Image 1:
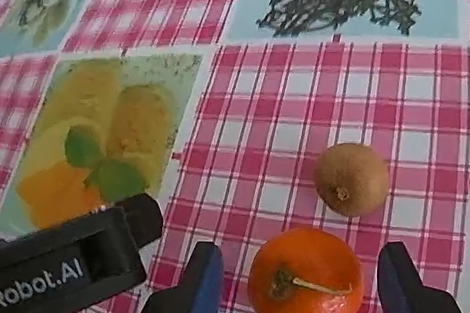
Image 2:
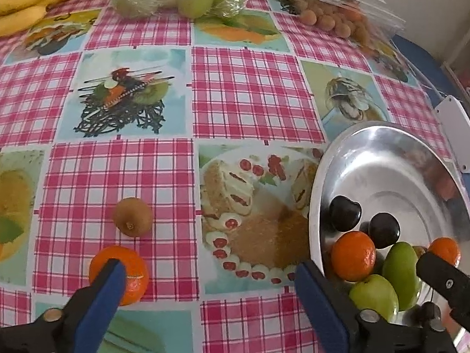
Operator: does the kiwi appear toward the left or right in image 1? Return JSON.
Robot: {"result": "right"}
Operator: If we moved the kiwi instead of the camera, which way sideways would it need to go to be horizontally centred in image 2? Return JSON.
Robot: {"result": "right"}
